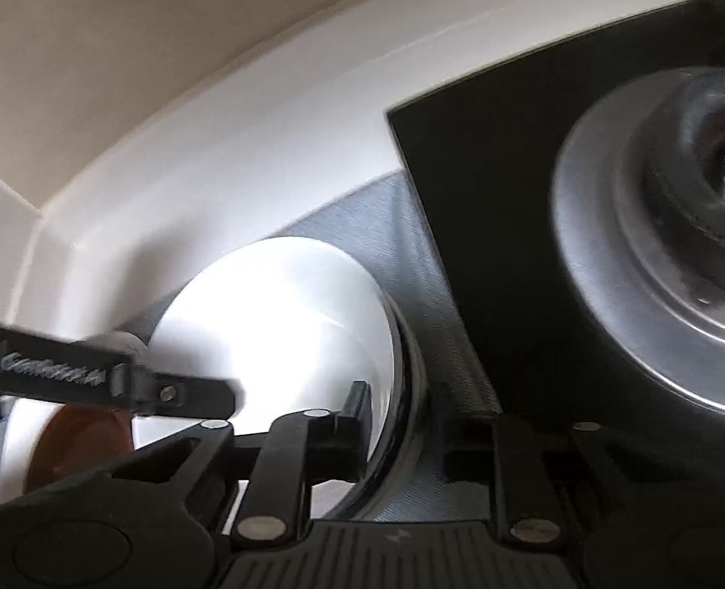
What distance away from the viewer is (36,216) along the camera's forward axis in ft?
1.314

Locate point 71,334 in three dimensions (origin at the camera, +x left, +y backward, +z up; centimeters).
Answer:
(26.4, -36.3, -3.6)

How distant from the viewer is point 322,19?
31.2cm

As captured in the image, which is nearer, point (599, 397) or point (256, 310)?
point (599, 397)

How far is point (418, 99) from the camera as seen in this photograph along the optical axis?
0.293m

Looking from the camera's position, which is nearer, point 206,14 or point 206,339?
point 206,339

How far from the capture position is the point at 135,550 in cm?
4.9

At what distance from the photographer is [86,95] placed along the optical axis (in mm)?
322

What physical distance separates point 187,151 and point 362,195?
0.681 ft

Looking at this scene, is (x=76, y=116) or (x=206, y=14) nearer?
(x=206, y=14)

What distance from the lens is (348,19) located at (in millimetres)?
312

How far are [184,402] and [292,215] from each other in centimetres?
16.1

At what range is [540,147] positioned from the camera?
0.231 m

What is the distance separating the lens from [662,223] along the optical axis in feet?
0.540

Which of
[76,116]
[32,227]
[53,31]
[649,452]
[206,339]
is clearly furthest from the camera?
[32,227]

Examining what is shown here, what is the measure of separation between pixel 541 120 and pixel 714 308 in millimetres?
146

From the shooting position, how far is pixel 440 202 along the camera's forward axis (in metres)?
0.241

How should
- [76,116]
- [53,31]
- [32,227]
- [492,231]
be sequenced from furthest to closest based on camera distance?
[32,227] → [76,116] → [53,31] → [492,231]

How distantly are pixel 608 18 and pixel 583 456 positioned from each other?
0.324 metres

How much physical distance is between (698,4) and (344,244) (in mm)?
317

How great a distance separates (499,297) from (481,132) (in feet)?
0.361

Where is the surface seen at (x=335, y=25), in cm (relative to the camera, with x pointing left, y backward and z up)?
(2.5, -31.5, 20.5)

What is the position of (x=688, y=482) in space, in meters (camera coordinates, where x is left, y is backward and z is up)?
(-0.052, -0.058, -0.031)
